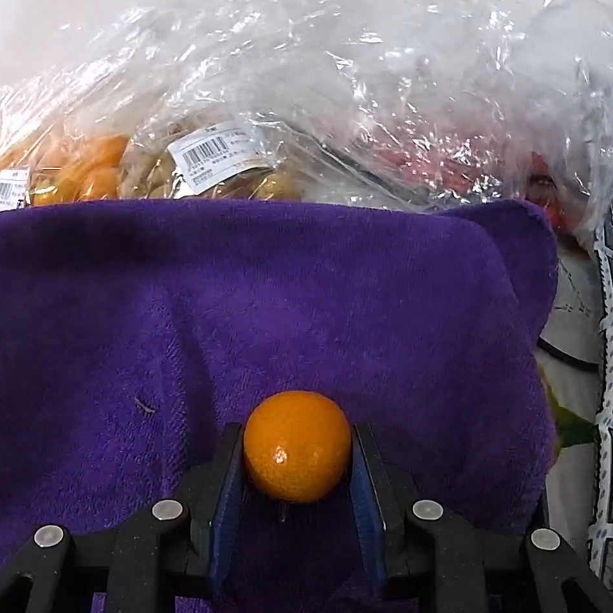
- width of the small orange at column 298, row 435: 1 inch
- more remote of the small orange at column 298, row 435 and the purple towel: the purple towel
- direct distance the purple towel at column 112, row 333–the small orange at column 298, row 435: 4 inches
